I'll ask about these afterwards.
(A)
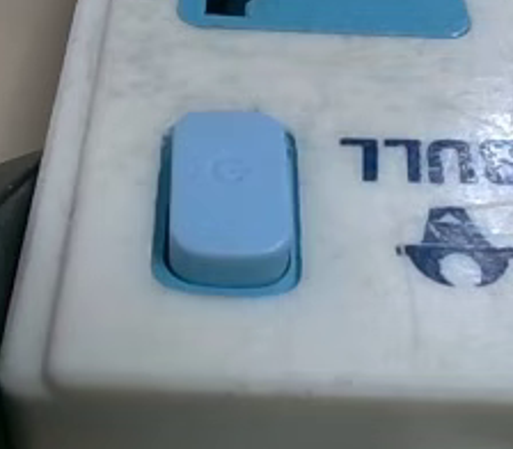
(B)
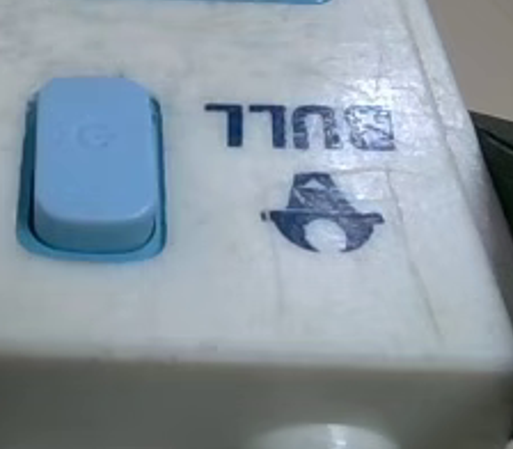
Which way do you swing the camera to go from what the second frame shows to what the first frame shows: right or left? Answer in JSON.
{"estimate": "left"}
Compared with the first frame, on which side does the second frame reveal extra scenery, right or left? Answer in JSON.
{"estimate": "right"}
